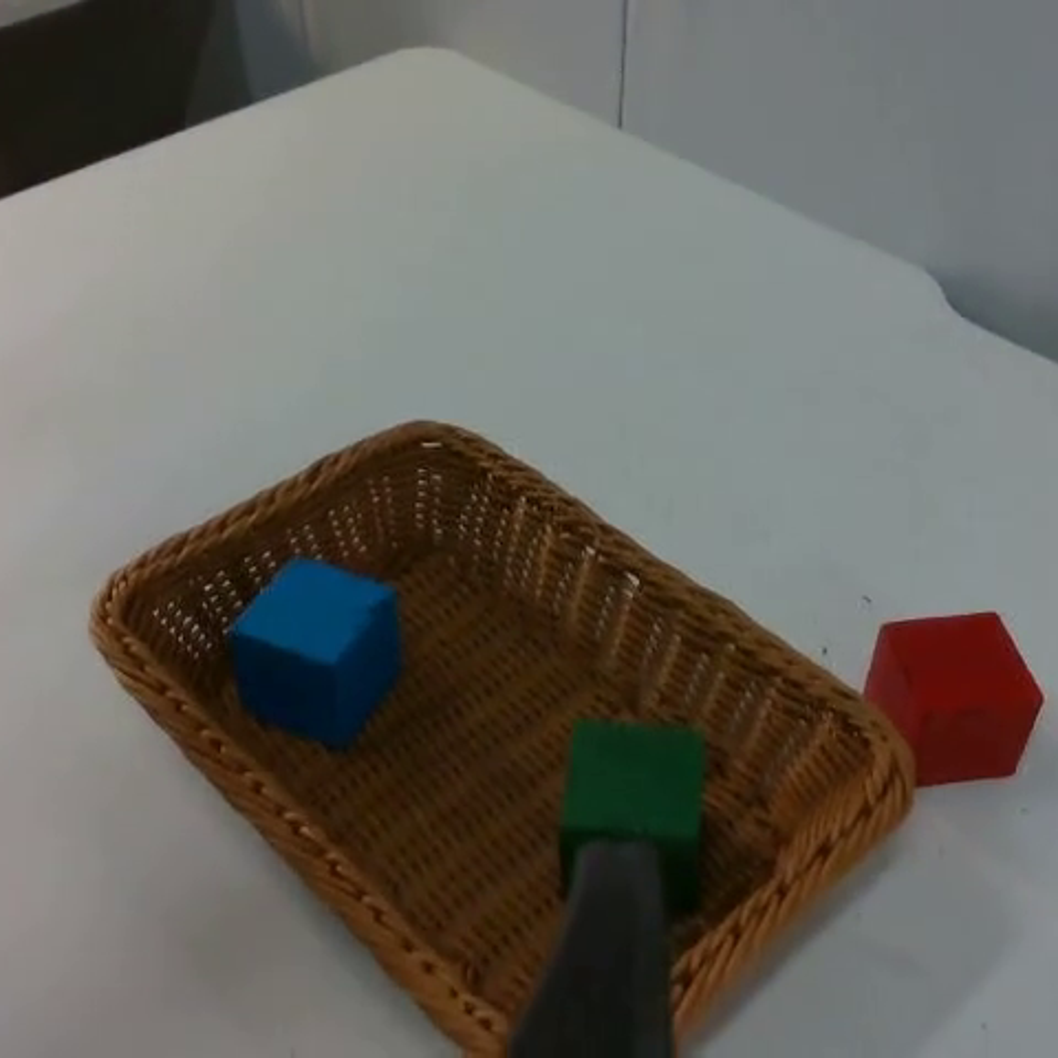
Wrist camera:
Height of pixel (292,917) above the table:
0.0 inches
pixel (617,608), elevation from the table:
1.7 inches
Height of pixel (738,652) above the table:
2.3 inches
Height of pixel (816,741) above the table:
1.9 inches
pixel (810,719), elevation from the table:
2.1 inches
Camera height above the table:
17.5 inches
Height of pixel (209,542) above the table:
2.4 inches
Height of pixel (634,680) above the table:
0.8 inches
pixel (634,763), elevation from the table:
2.5 inches
